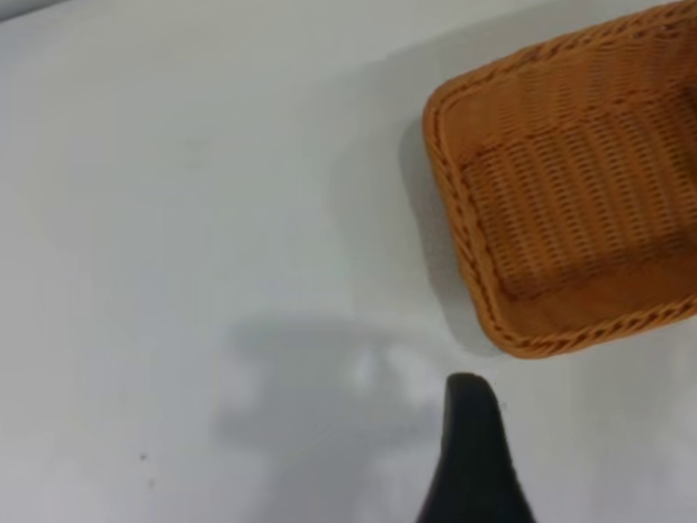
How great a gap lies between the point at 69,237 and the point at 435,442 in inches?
12.80

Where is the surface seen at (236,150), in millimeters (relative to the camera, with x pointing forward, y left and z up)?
(551, 89, 89)

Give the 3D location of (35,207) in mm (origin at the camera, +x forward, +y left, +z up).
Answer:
(542, 242, 42)

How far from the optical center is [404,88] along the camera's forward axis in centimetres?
56.0

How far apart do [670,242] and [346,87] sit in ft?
0.920

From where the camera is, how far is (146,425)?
0.529 metres

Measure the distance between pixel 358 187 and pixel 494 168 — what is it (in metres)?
0.107

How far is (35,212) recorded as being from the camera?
21.33 inches

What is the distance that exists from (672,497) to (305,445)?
1.732ft

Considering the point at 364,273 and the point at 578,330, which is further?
the point at 364,273

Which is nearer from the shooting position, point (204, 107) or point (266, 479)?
point (266, 479)

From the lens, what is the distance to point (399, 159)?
55.4cm

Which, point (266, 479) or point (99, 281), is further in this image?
point (99, 281)

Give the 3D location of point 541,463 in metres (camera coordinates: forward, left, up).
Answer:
(0.534, -0.149, -0.157)

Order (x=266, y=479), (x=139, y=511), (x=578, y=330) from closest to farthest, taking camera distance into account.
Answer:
1. (x=266, y=479)
2. (x=578, y=330)
3. (x=139, y=511)

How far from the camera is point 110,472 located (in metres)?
0.525

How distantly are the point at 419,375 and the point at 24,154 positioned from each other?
0.353 meters

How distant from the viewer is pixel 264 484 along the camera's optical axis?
92 mm

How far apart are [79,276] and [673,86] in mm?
482

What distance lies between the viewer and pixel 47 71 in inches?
21.76

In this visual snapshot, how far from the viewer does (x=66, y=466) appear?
0.525 metres

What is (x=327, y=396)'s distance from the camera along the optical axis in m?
0.533

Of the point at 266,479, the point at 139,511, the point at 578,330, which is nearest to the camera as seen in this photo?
the point at 266,479
